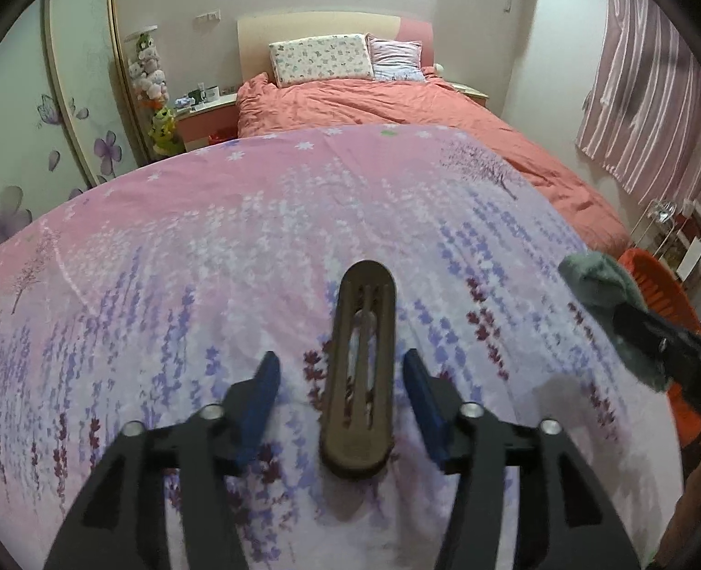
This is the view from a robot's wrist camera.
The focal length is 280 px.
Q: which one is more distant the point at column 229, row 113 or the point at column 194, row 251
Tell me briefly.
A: It would be the point at column 229, row 113.
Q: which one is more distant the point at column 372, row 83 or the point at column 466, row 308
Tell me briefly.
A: It would be the point at column 372, row 83.
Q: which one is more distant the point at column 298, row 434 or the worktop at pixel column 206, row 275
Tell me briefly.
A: It would be the worktop at pixel column 206, row 275.
